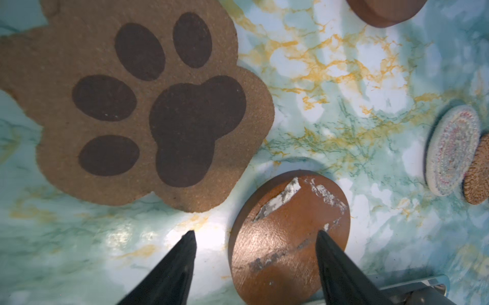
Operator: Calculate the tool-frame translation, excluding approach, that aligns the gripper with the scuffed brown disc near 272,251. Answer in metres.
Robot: 0.014 to the right, 0.037 down
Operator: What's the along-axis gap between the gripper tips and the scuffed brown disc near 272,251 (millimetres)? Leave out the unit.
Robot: 18
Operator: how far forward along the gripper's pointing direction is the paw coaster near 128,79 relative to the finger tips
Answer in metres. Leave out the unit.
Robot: 0.027
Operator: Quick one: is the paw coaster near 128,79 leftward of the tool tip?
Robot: Yes.
